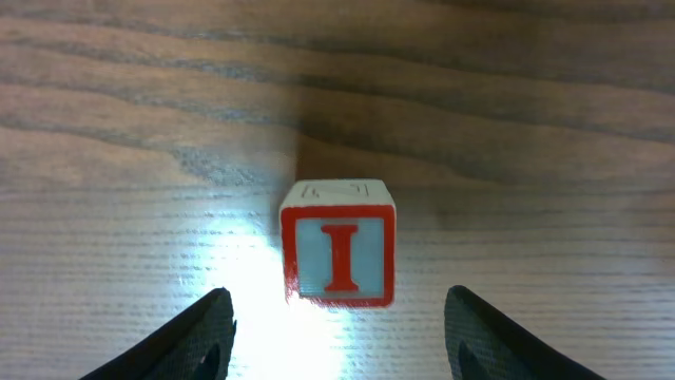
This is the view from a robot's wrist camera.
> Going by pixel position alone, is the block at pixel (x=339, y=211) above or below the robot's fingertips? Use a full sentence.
In the image, the block at pixel (x=339, y=211) is above the robot's fingertips.
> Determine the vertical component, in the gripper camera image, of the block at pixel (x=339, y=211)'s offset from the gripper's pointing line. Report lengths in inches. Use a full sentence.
For the arm to point straight at the block, its up/down shift in the gripper's own frame is 1 in up.
